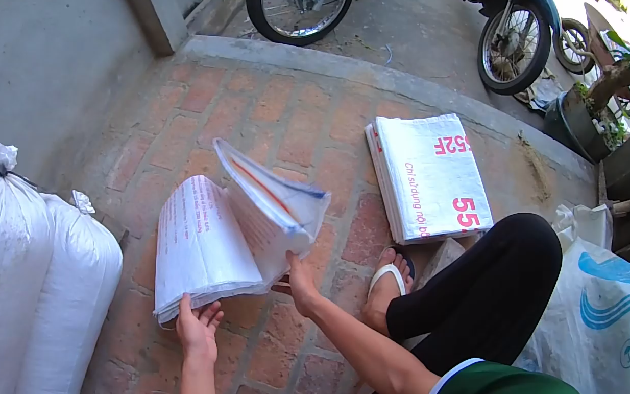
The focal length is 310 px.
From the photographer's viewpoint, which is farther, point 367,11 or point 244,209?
point 367,11

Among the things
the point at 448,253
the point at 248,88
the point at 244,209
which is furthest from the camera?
the point at 248,88

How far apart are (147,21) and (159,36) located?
3.47 inches

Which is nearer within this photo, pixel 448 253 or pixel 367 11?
pixel 448 253

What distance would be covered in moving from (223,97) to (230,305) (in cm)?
64.0

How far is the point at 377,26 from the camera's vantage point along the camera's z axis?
1.488m

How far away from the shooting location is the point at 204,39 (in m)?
1.048

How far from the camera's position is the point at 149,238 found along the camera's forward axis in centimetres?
75.2

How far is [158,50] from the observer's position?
3.223 feet

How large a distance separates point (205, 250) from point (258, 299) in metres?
0.199

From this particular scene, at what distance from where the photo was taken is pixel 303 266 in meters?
0.597

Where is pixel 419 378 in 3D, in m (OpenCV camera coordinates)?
(0.151, 0.238, 0.357)

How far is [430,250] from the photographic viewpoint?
787 millimetres

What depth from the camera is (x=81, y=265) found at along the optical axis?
0.467 m

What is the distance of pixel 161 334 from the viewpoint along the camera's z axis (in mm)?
656

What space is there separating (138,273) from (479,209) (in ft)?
3.004

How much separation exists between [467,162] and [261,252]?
60.4 centimetres

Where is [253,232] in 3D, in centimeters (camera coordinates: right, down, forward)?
(-14.1, 8.1, 71.0)

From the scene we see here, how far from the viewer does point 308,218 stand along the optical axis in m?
0.587

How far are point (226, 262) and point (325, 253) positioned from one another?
0.273 meters

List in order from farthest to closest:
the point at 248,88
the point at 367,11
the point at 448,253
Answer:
the point at 367,11
the point at 248,88
the point at 448,253

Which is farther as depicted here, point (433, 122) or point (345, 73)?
point (345, 73)

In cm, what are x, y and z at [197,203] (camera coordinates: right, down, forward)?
(-26.6, 1.2, 67.7)
